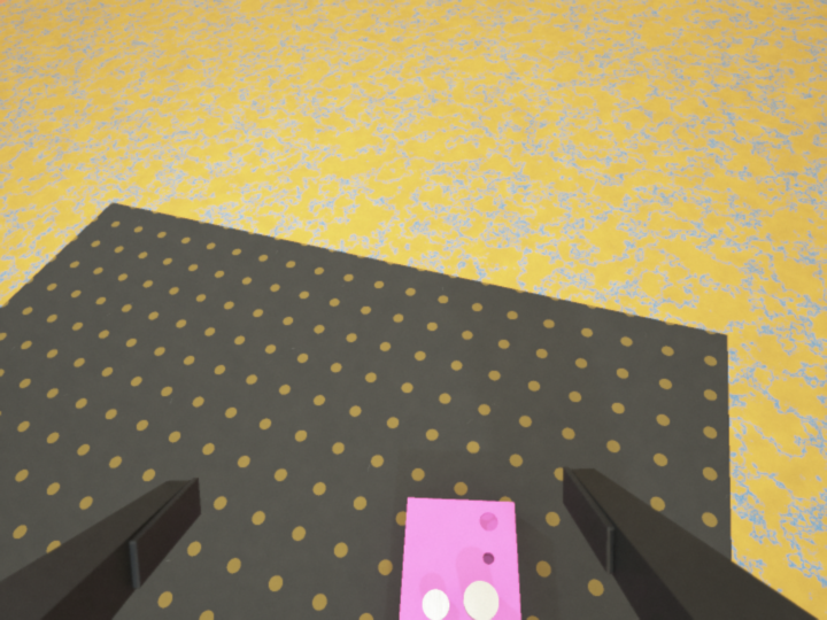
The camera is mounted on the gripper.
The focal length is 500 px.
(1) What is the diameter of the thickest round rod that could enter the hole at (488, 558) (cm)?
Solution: 1.0
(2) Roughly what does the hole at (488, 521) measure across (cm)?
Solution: 1.6
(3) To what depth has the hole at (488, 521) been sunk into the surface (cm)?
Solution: 0.5
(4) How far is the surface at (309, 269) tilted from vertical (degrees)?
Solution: 90
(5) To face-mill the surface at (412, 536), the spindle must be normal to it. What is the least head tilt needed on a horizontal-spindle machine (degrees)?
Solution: 90
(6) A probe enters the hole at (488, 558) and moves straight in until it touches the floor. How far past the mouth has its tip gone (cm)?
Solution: 1.4
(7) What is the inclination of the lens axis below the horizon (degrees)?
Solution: 52
